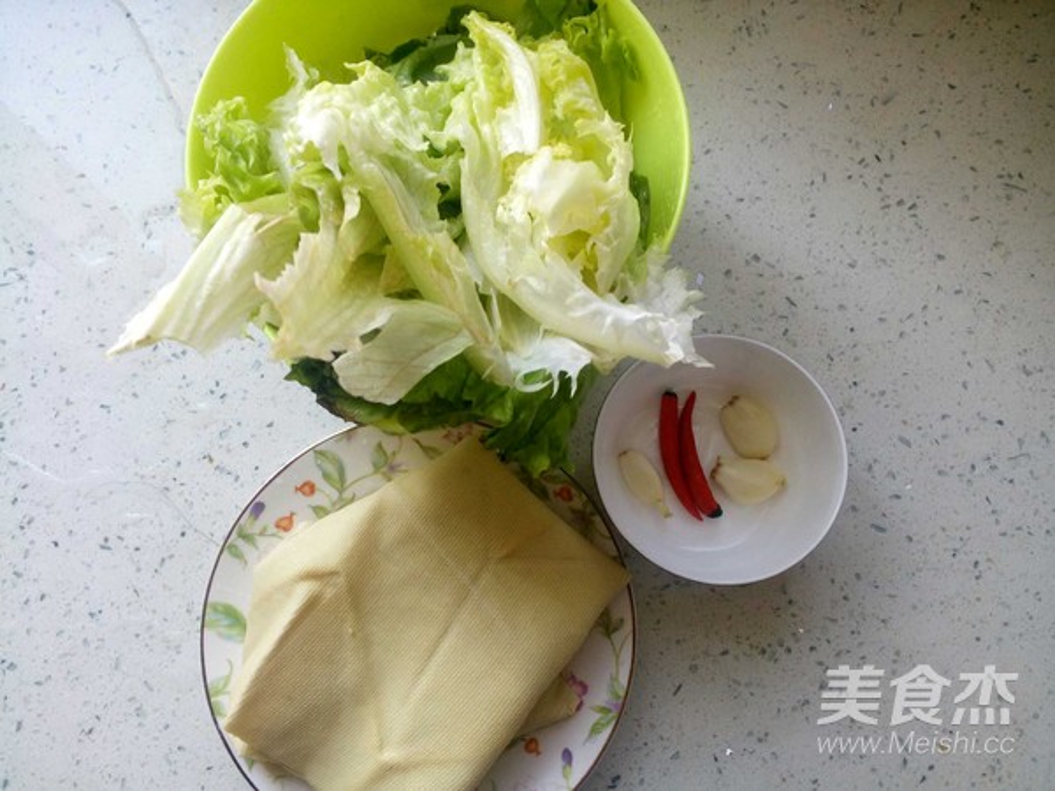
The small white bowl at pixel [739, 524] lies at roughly 65.8 centimeters from the camera.
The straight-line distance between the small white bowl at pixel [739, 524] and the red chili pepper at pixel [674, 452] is 4.4 centimeters.
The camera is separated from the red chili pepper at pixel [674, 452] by 65.7 centimeters.
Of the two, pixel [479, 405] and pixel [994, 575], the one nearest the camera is pixel [479, 405].
